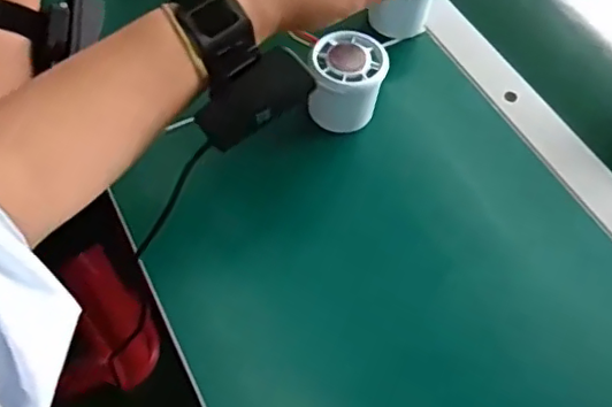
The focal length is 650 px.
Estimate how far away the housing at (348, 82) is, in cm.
47.4
